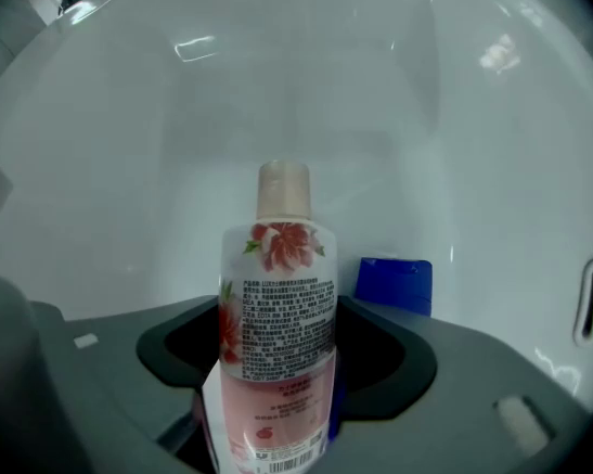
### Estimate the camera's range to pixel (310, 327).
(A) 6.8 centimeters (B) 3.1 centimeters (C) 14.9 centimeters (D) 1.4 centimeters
(A) 6.8 centimeters

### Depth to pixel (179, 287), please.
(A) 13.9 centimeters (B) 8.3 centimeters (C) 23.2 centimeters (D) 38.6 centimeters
(A) 13.9 centimeters

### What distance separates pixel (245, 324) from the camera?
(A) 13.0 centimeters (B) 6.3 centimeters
(B) 6.3 centimeters

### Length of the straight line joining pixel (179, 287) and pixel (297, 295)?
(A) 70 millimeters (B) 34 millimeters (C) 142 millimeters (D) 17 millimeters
(C) 142 millimeters

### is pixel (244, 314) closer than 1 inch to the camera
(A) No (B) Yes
(A) No

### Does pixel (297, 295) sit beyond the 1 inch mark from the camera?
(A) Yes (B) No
(A) Yes

